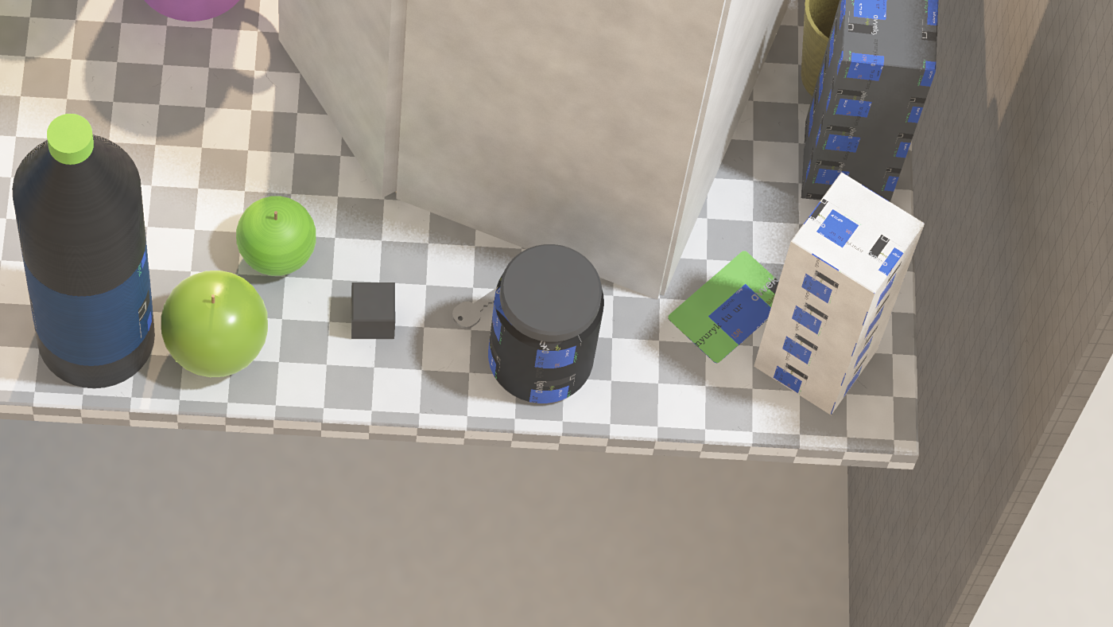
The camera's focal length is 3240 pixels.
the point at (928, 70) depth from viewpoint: 7.7 ft
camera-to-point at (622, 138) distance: 7.5 ft
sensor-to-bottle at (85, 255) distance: 7.3 ft
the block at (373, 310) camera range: 7.9 ft
